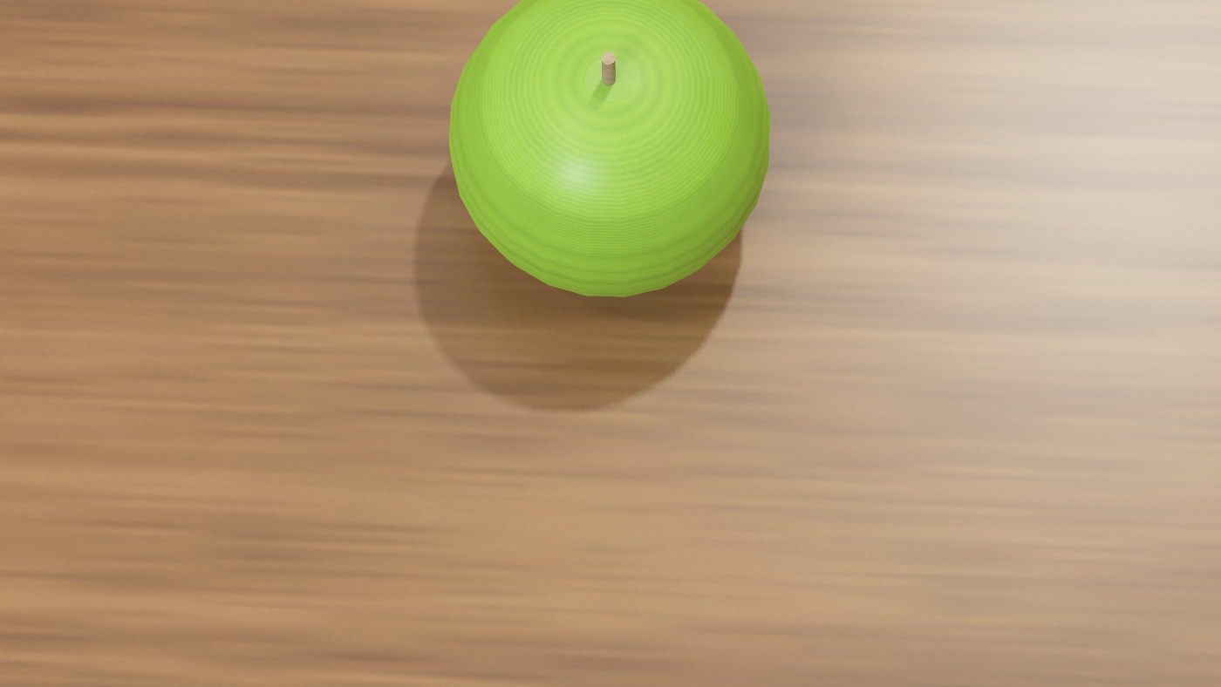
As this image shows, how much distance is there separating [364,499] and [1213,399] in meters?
0.163

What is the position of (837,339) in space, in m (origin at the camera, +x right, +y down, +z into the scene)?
(0.043, -0.001, 0.889)

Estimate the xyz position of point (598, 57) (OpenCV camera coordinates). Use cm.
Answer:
(-0.2, -5.2, 84.9)

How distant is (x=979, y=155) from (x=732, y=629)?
0.107 m

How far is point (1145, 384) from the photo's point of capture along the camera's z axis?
88.6 cm

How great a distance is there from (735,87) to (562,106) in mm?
33

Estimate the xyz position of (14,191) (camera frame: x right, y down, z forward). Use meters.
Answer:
(-0.115, -0.029, 0.901)

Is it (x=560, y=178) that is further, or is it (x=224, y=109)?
(x=224, y=109)

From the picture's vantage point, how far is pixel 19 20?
0.912 metres

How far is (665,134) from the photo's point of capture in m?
0.846

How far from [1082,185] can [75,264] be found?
0.195m

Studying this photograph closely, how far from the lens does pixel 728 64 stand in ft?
2.814

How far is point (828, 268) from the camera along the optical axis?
2.933ft

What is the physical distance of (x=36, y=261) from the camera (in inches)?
35.27

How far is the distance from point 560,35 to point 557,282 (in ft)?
0.156

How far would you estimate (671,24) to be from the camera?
85.5cm

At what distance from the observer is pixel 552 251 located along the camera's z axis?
0.856m

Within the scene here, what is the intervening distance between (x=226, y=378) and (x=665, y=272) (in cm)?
9.0

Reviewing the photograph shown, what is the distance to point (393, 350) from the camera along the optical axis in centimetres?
88.9
